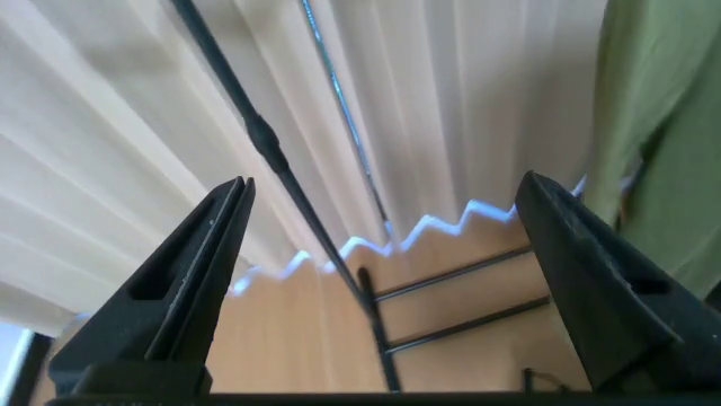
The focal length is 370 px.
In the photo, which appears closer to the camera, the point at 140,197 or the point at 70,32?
the point at 70,32

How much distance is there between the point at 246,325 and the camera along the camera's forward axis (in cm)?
116.8

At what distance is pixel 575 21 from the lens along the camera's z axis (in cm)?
65.5

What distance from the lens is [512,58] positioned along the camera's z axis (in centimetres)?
68.2

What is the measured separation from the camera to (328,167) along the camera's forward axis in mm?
803

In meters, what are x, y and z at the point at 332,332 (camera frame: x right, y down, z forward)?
(-0.079, 0.384, 1.084)

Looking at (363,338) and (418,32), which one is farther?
(363,338)

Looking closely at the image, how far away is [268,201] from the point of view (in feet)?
2.892

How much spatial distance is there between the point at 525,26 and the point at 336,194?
51.6 centimetres

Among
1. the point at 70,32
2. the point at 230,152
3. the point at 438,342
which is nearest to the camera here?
the point at 70,32

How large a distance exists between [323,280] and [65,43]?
866 mm

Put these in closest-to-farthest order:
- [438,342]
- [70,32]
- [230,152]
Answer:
1. [70,32]
2. [230,152]
3. [438,342]

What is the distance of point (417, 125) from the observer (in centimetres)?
76.1

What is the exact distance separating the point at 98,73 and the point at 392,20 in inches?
18.26

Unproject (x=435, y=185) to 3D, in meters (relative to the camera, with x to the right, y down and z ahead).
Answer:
(0.191, -0.041, 0.928)

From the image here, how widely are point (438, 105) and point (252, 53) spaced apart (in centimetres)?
35.5

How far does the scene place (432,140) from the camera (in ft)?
2.607

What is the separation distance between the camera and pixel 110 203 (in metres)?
0.789

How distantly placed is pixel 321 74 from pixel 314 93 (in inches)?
1.51

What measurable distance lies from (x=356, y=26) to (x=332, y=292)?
798mm

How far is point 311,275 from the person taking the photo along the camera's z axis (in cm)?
119.4

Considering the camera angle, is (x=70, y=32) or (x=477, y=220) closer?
(x=70, y=32)

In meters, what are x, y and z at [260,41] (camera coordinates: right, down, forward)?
(-0.152, -0.247, 0.565)
